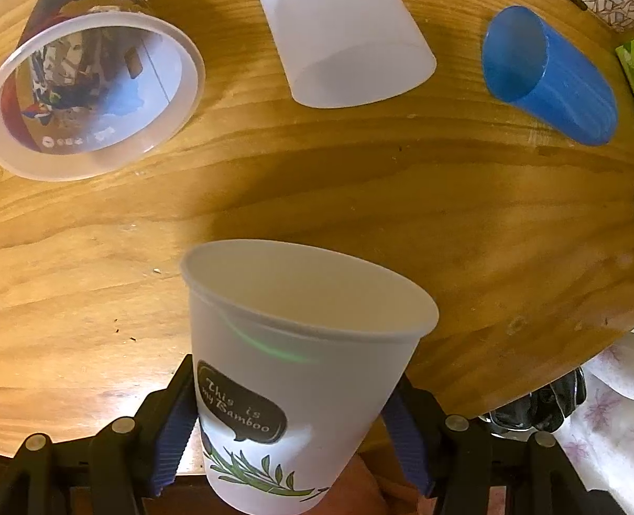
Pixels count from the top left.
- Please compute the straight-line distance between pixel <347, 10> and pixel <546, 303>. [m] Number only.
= 0.210
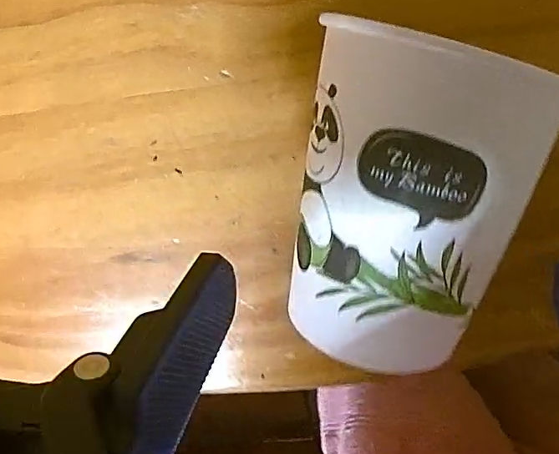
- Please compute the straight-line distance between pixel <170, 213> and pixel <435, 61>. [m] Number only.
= 0.115
